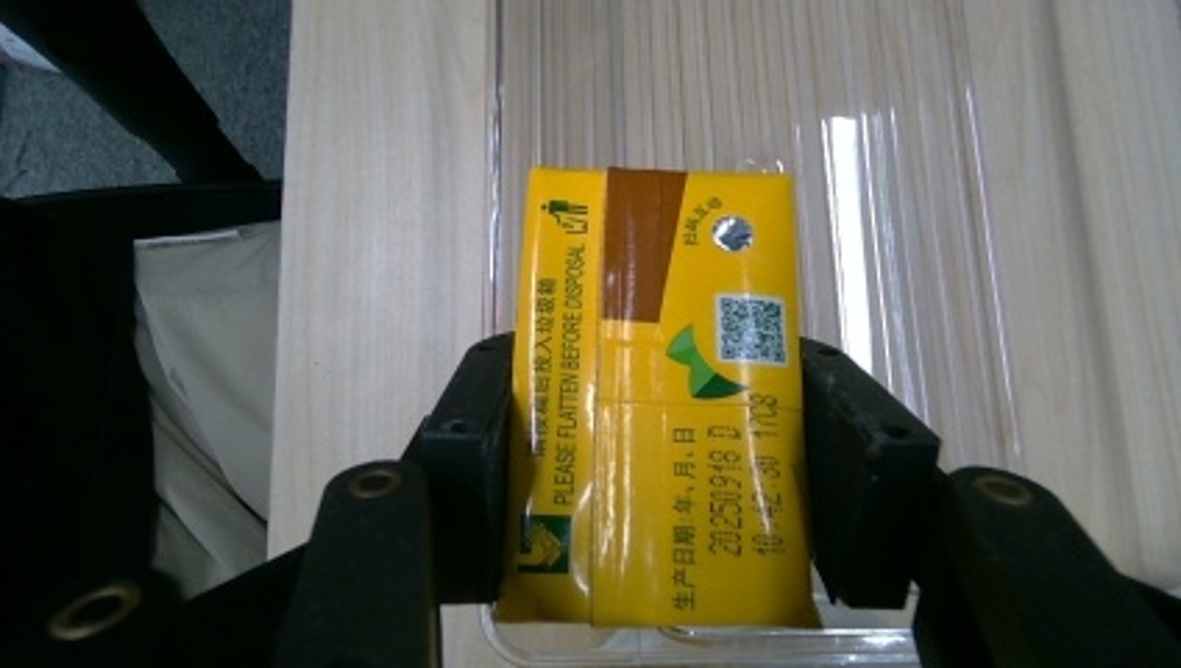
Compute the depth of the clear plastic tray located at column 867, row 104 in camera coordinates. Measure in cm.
21

